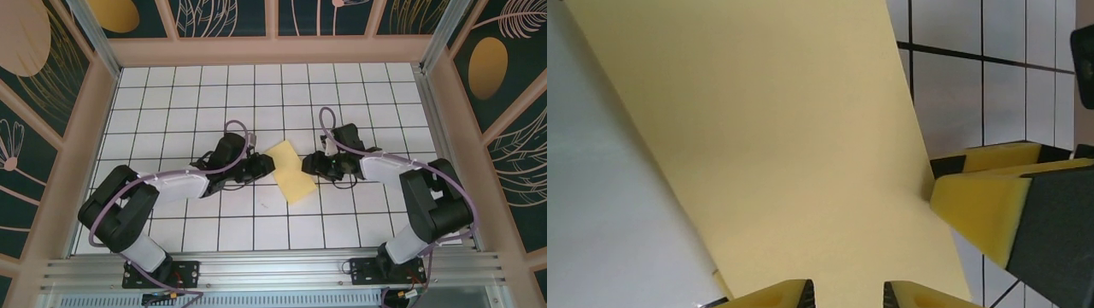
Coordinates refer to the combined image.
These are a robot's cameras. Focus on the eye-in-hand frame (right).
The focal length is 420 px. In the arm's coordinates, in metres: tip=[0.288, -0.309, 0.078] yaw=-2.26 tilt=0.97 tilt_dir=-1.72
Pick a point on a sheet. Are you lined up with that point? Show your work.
Sheet: pixel (771, 101)
Spot straight below the gripper: (692, 249)
Gap right in the picture ≈ 0.018 m
Gap up in the picture ≈ 0.047 m
Picture right, in the arm's axes = (cos(yaw), sin(yaw)) = (cos(-2.26), sin(-2.26)) = (-0.636, -0.772)
Picture up, in the arm's axes = (-sin(yaw), cos(yaw)) = (0.772, -0.636)
Move = gap right · picture right + gap up · picture up = 0.018 · (-0.636, -0.772) + 0.047 · (0.772, -0.636) = (0.025, -0.044) m
Target = tip + move = (0.288, -0.309) + (0.025, -0.044) = (0.313, -0.353) m
Length of the move = √(0.025² + (-0.044)²) = 0.051 m
Lined up (within 0.02 m)? 0.051 ≥ 0.02, so no
